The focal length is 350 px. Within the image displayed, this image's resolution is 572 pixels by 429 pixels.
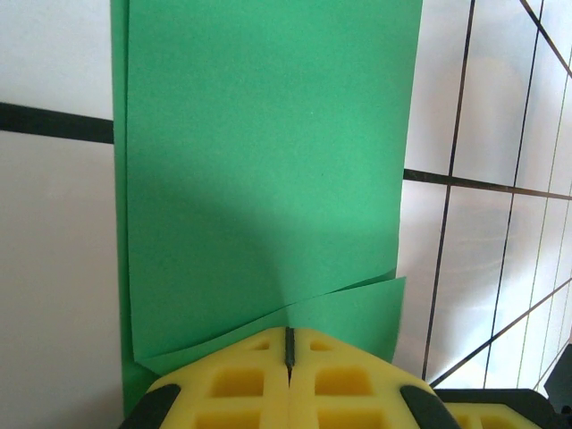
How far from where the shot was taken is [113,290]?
0.209 feet

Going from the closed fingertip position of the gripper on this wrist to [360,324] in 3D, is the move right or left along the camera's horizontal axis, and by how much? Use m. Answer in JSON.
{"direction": "right", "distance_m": 0.024}

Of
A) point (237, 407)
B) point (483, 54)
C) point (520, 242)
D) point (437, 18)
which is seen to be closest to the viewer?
point (237, 407)

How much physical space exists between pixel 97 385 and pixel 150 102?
5.3cm

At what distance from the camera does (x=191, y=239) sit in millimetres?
73

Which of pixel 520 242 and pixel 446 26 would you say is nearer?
pixel 446 26

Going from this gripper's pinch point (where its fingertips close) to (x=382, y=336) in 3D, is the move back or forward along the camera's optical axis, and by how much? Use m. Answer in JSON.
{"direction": "forward", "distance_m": 0.037}

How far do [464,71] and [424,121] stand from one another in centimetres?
4.1

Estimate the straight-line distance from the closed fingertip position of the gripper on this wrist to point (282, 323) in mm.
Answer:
6

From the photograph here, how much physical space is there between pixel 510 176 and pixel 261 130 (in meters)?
0.197

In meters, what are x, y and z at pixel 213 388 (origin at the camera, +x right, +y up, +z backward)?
(-0.014, -0.033, -0.068)

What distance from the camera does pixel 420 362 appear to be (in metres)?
0.160

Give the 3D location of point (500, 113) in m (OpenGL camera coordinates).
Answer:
(0.116, 0.055, -0.188)

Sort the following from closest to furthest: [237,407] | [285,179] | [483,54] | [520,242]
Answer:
[237,407]
[285,179]
[483,54]
[520,242]

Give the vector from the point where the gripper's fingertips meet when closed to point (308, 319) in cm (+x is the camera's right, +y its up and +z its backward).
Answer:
(0.6, 0.5, -0.7)

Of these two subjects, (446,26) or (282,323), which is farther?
(446,26)

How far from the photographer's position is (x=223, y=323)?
81 millimetres

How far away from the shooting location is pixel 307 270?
0.322ft

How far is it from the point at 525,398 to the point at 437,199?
76mm

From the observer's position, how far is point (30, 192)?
0.053 meters

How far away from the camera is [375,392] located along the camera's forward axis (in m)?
0.062

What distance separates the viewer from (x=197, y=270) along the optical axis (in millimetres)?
75

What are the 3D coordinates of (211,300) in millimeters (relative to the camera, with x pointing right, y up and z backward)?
(-16, -19, -78)

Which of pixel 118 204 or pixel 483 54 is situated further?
pixel 483 54

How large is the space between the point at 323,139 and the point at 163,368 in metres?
0.067

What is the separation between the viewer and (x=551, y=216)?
0.312m

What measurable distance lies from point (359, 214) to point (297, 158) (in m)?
0.033
